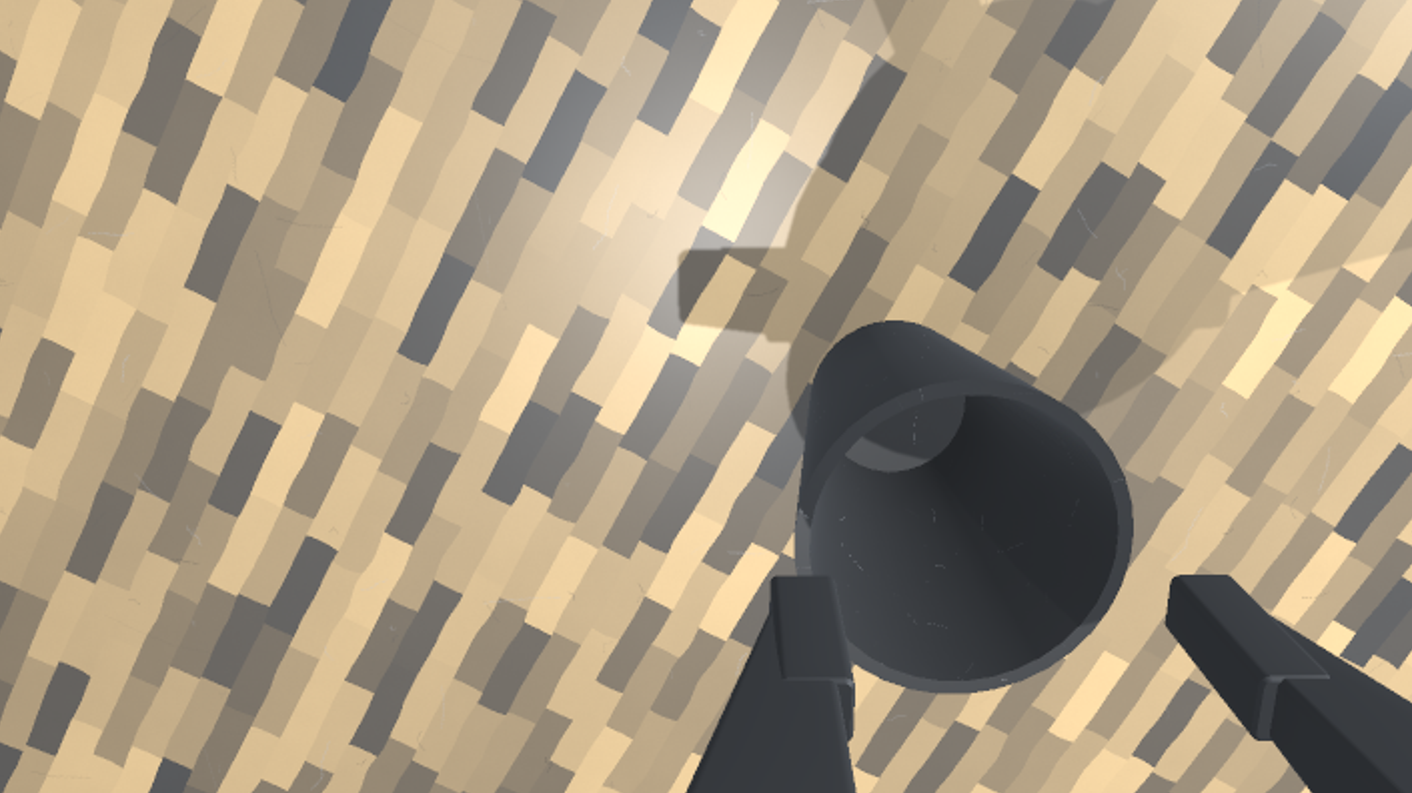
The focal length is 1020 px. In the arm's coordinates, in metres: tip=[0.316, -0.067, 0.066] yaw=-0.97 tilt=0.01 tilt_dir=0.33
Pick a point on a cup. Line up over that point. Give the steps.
Cup: at (956, 513)
Spot straight below the gripper: (880, 370)
Error right in the picture ≈ 0.016 m
Error up in the picture ≈ -0.029 m
Picture right, in the arm's axes = (cos(yaw), sin(yaw)) = (cos(-0.97), sin(-0.97)) = (0.565, -0.825)
Picture up, in the arm's axes = (-sin(yaw), cos(yaw)) = (0.825, 0.565)
Move = error right * picture right + error up * picture up = 0.016 * (0.565, -0.825) + (-0.029) * (0.825, 0.565) = (-0.015, -0.030) m
New position = tip + move = (0.316, -0.067) + (-0.015, -0.030) = (0.301, -0.097) m
Length of the move = sqrt((-0.015)^2 + (-0.030)^2) = 0.034 m
Lined up before moving (within 0.02 m)? 0.034 >= 0.02, so no
